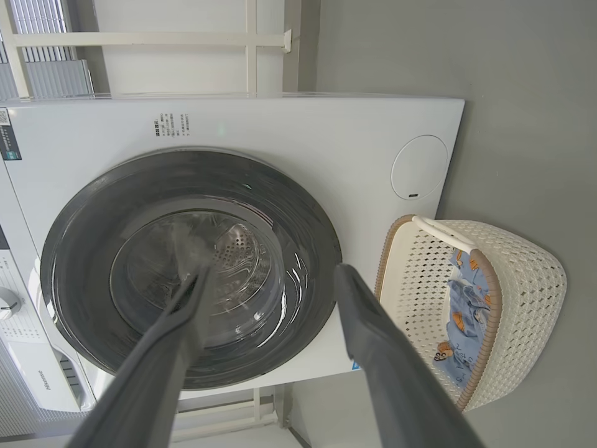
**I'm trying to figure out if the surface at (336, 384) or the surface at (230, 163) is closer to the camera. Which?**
The surface at (230, 163).

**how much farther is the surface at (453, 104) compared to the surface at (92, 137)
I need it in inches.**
About 5.5 inches.

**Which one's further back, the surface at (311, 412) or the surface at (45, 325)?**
The surface at (311, 412).

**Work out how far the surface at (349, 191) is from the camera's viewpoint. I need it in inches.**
About 20.2 inches.

